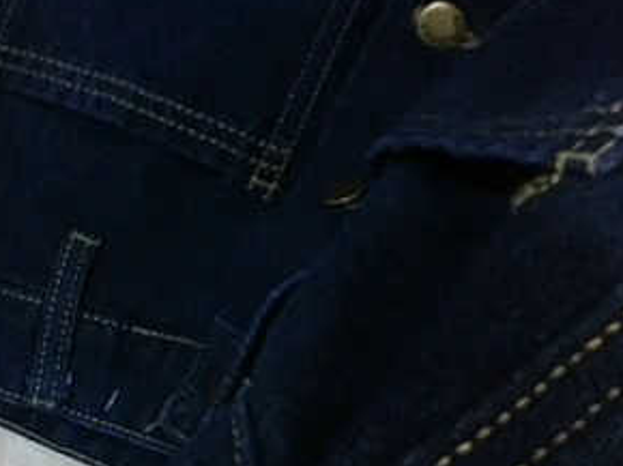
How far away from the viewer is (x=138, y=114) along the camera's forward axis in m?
0.247

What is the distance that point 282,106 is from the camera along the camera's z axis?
248 mm

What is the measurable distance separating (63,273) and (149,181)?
4.5 cm

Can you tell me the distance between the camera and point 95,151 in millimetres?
249

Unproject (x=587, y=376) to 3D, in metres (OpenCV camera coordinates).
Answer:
(0.028, 0.014, 0.070)

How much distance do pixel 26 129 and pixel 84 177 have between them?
29 mm

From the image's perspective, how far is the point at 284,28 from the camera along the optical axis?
0.812ft

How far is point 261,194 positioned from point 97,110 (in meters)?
0.065

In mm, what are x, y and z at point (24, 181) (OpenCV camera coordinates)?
(-103, -20, 249)

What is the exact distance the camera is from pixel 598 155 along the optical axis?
3.80 inches

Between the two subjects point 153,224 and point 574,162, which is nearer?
point 574,162

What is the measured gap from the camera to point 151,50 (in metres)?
0.248

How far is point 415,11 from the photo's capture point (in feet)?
0.808

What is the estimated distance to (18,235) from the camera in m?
0.248

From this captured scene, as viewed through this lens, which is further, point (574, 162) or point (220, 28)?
point (220, 28)

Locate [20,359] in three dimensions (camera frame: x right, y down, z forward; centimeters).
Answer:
(-10.5, 4.5, 24.6)

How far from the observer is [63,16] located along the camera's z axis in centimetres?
24.9

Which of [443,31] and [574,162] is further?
[443,31]

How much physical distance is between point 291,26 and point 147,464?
0.534ft

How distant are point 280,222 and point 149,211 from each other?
1.80 inches

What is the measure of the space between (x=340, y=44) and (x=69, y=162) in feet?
0.339
